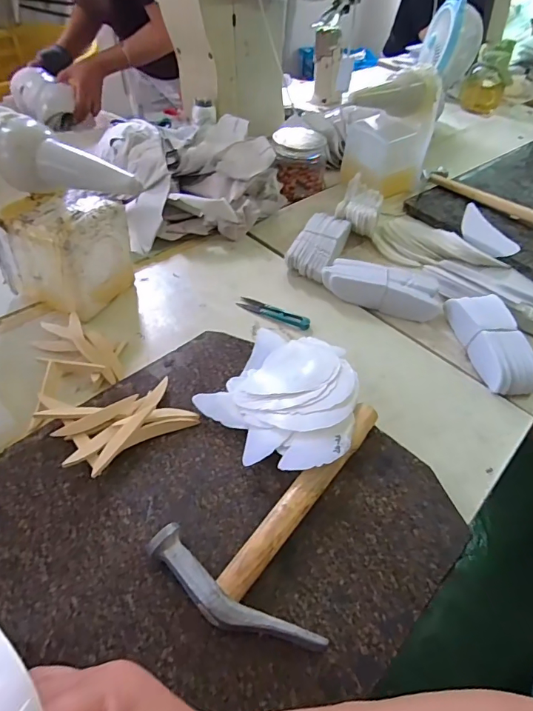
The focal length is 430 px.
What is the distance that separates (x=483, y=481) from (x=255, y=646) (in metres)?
0.273

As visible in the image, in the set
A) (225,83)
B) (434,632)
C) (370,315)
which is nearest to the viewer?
(370,315)

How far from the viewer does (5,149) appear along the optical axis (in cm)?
42.8

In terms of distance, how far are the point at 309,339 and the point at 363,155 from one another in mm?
441

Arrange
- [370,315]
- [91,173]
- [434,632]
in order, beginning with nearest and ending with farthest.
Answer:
1. [91,173]
2. [370,315]
3. [434,632]

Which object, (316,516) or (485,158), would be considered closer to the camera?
(316,516)

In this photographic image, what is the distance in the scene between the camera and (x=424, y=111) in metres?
0.740

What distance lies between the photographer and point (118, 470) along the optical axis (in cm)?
38.5

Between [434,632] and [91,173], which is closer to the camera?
[91,173]

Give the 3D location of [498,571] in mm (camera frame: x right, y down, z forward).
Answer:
(571, 531, 1057)

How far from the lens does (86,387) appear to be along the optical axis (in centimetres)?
45.8

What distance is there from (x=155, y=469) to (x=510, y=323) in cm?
46.2

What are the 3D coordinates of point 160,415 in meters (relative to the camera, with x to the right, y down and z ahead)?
(-0.102, 0.057, 0.412)

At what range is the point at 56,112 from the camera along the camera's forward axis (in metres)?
1.049

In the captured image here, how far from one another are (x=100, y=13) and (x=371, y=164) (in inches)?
33.07

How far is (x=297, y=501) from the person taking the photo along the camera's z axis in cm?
36.0

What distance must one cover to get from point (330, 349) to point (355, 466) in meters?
0.135

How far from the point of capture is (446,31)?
3.856 feet

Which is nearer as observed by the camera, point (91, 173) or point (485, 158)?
point (91, 173)

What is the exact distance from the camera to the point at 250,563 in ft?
1.066

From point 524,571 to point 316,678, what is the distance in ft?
3.384

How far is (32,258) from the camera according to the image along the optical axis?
477 millimetres

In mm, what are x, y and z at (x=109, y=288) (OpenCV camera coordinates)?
(-196, -83, 535)
